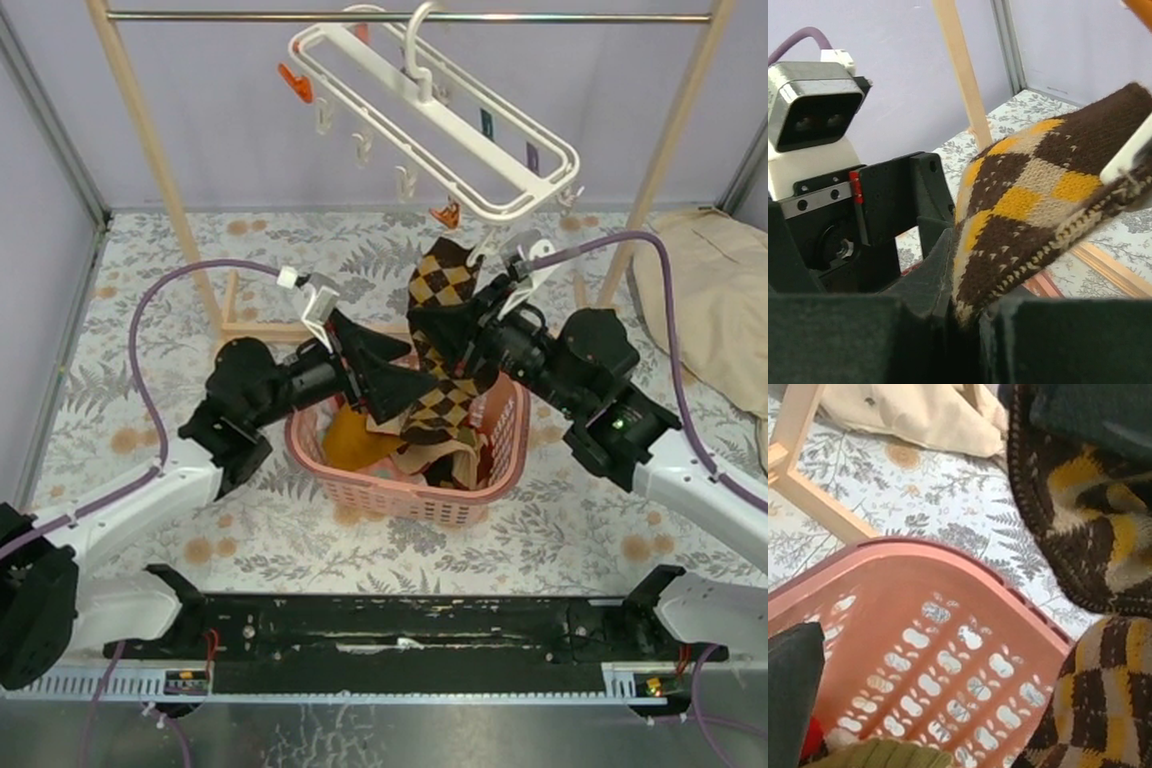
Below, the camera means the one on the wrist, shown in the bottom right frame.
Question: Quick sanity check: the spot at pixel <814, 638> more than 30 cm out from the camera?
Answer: no

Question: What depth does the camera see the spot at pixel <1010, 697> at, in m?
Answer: Roughly 0.320 m.

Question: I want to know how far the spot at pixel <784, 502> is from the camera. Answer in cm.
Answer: Estimated at 51.9 cm.

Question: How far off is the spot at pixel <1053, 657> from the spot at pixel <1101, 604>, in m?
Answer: My estimate is 0.177 m.

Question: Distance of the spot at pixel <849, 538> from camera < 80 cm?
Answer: yes

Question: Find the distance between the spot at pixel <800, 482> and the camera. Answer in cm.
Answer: I'd say 50.9 cm.

